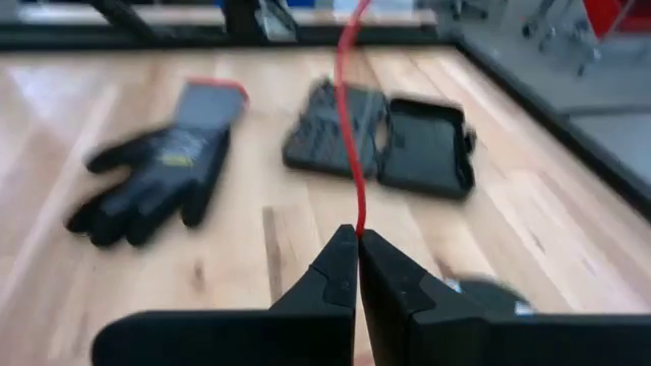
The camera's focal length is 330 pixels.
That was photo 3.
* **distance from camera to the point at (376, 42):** 22 in
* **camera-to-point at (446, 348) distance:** 2 in
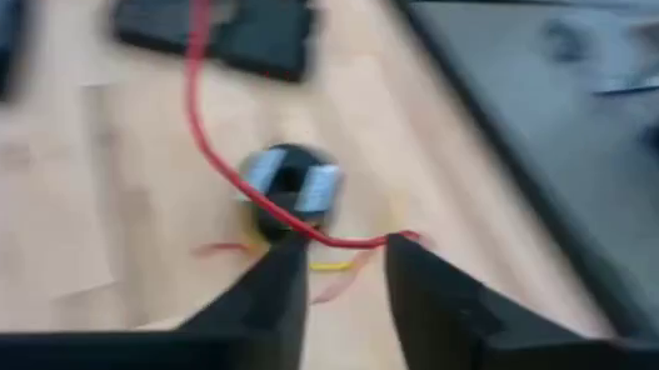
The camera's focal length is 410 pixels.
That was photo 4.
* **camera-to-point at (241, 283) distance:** 3 in
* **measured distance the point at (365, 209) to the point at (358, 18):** 10 in
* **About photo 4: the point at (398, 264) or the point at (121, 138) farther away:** the point at (121, 138)
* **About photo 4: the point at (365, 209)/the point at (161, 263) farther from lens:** the point at (365, 209)
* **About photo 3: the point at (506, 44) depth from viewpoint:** 107 in
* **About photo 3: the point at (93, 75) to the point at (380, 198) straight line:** 16 in
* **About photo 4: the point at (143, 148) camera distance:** 12 in
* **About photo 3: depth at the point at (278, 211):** 11 in
